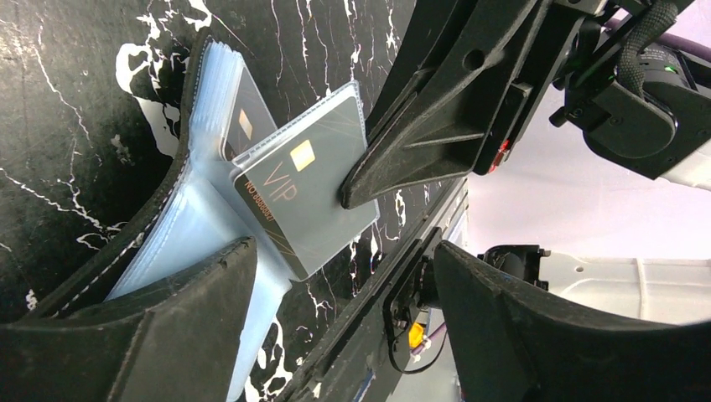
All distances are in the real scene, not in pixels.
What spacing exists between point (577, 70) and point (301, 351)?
0.26m

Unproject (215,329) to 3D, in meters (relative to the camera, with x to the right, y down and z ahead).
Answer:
(-0.040, 0.038, 0.109)

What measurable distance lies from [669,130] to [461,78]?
144 mm

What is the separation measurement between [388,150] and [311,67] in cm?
13.0

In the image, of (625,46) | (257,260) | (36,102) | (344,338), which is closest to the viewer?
(36,102)

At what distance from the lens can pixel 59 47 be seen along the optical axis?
124mm

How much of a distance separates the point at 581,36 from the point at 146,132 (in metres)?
0.24

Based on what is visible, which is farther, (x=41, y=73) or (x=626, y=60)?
(x=626, y=60)

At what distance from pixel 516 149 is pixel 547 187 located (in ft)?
0.28

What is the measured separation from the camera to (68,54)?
12.7 centimetres

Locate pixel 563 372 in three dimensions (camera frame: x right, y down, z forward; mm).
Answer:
(37, 29, 62)

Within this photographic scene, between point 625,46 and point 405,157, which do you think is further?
point 625,46

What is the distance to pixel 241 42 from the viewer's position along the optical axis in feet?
0.64

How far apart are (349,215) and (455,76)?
7.8cm

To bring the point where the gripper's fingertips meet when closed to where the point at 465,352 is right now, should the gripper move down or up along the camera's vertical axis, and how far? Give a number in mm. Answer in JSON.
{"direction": "down", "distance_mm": 29}

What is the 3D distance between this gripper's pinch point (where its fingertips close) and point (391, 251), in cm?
25.6

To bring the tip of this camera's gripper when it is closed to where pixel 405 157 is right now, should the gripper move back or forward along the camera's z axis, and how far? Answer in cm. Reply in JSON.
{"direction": "forward", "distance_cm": 2.0}

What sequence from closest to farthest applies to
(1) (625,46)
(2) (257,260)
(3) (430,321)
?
(2) (257,260) < (1) (625,46) < (3) (430,321)

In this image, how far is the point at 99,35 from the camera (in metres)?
0.14

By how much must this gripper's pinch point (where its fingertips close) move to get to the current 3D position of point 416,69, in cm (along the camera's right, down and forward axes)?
(3.2, -7.7, 1.0)

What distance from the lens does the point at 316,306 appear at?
274 mm

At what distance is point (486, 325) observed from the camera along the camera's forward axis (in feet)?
0.32

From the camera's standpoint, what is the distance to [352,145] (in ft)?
0.48

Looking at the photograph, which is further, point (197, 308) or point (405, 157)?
point (405, 157)

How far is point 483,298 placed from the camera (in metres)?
0.10

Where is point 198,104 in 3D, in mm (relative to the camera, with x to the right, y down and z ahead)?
(-54, -36, 129)

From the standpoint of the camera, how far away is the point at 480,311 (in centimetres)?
10.2
